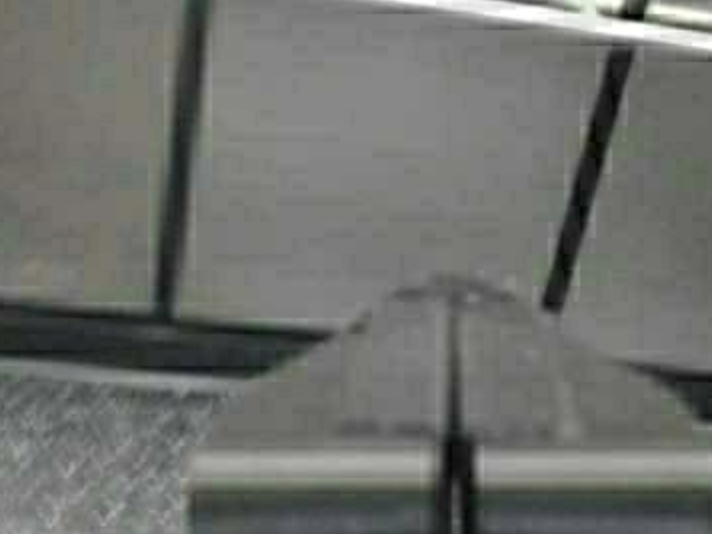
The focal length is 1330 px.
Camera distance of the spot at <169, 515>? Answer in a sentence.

It's roughly 1.68 meters from the lens.

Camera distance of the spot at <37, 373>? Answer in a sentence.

It's roughly 1.89 meters from the lens.

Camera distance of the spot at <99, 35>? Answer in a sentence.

It's roughly 1.66 meters from the lens.

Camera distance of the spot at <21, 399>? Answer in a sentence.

It's roughly 1.85 meters from the lens.

